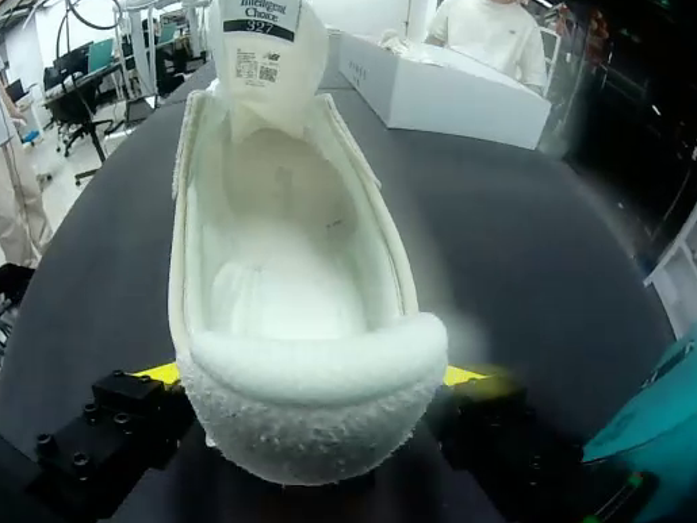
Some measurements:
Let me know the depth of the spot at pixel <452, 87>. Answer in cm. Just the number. 30.8
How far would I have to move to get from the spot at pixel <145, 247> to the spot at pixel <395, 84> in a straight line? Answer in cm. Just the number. 32.8
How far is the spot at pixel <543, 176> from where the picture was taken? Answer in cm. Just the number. 33.9
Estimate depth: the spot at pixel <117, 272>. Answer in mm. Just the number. 163
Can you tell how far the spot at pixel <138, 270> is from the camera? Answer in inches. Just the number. 6.6
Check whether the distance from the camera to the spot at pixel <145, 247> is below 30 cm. Yes.
